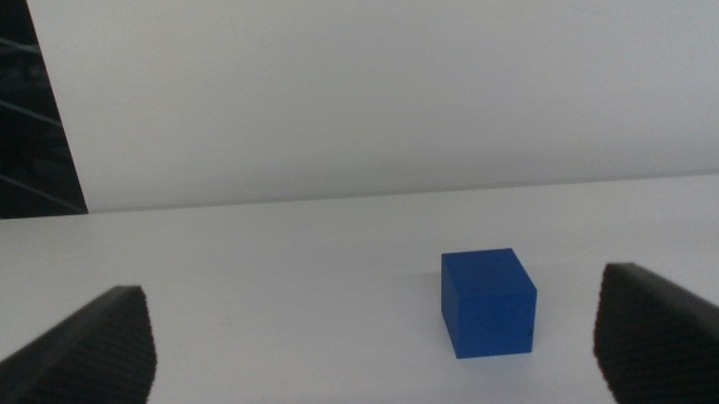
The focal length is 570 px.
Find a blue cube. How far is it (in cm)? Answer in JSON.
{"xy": [489, 303], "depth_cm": 35.6}
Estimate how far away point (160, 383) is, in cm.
37.2
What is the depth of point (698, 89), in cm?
61.1
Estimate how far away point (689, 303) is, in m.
0.09
